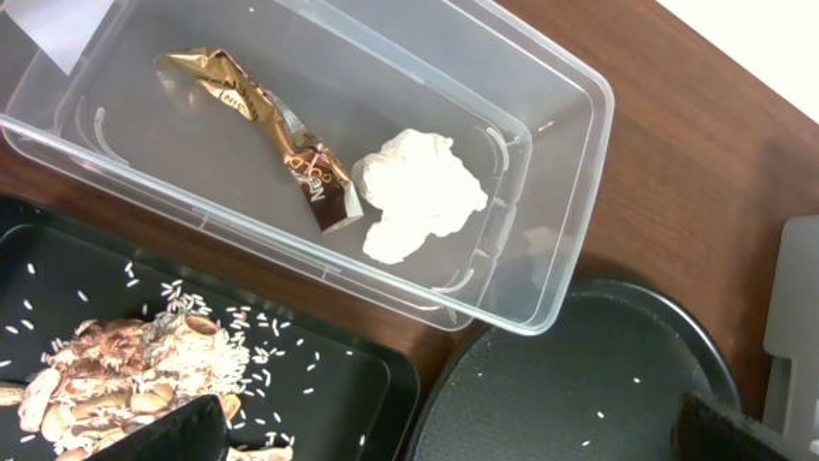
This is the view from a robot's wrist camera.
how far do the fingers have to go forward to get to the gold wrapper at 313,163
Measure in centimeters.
22.8 cm
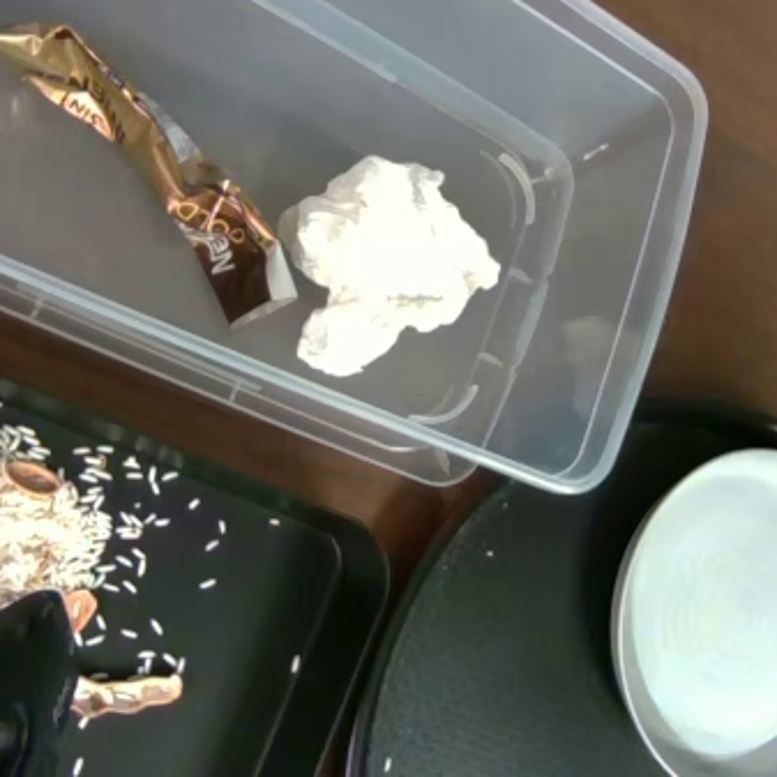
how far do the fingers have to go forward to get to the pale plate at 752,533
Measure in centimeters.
27.0 cm
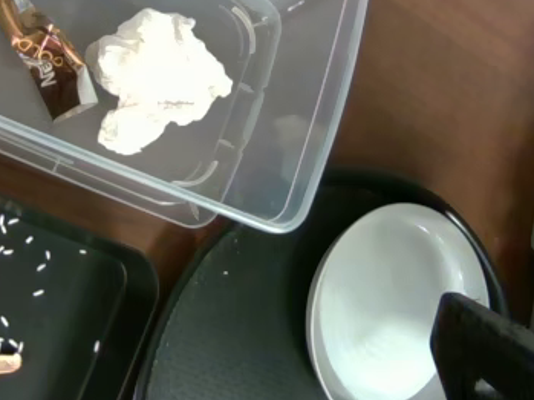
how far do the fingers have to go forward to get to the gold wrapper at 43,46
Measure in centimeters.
22.6 cm
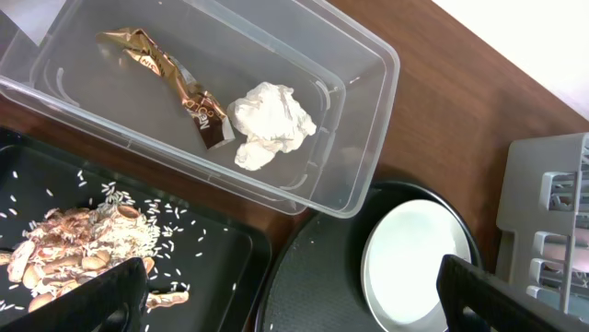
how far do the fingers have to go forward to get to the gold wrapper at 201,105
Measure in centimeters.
22.4 cm
